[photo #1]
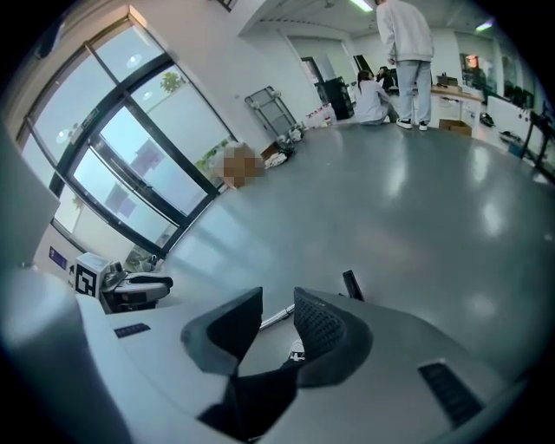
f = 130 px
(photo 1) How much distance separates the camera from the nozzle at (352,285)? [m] 0.49 m.
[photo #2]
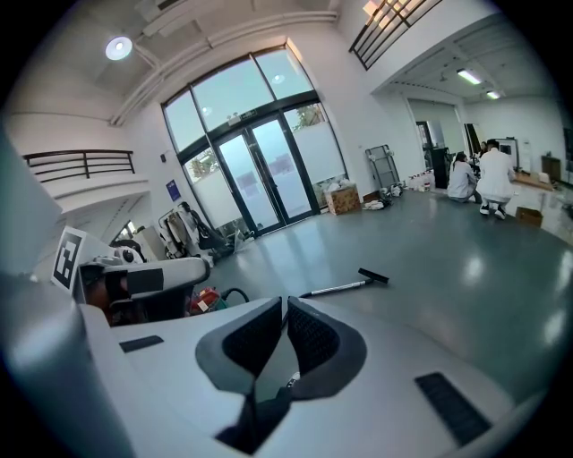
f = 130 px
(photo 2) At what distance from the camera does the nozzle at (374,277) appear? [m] 0.95 m.
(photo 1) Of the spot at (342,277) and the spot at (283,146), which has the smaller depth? The spot at (342,277).
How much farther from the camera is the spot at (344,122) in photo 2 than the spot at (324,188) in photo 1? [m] 1.17 m.
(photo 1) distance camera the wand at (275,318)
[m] 0.59 m.
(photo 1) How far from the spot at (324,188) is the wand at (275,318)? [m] 0.99 m.
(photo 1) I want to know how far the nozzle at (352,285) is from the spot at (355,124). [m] 2.25 m.
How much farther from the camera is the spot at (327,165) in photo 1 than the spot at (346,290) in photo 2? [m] 0.19 m.
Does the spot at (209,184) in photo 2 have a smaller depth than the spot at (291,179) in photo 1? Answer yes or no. No.
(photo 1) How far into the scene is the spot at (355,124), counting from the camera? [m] 1.54 m.
